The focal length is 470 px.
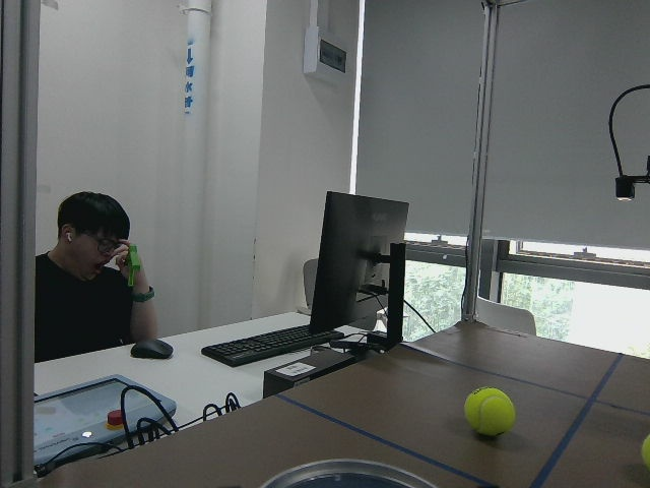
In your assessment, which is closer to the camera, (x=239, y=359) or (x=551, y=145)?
(x=239, y=359)

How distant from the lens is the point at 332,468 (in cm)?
53.7

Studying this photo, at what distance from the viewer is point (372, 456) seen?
599 mm

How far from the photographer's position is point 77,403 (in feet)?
2.818

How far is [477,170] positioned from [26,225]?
3.756 ft

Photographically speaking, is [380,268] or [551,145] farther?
[551,145]

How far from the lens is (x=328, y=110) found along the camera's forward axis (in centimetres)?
276.5

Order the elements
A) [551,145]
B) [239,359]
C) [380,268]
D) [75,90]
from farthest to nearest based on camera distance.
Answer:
[551,145]
[75,90]
[380,268]
[239,359]

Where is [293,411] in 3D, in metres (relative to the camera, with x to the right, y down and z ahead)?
(-0.049, 0.251, 0.715)

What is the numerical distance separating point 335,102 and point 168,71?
3.145ft

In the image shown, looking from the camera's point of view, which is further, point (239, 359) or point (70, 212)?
point (70, 212)

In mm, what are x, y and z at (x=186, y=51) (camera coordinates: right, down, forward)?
(-779, -1091, 2643)

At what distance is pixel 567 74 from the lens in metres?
2.342

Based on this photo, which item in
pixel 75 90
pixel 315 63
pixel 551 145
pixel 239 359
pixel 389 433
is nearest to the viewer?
pixel 389 433

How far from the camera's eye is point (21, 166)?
0.435m

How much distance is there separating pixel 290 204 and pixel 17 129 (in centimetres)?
215.0

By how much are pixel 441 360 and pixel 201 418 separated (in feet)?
1.643

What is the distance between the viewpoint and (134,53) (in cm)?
243.6

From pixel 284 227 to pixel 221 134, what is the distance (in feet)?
1.919

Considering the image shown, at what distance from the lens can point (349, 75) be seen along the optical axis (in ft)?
9.560

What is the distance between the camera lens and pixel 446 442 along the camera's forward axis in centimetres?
64.8

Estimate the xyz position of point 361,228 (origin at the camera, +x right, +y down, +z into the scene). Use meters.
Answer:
(0.087, -0.043, 1.142)

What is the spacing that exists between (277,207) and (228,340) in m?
1.186
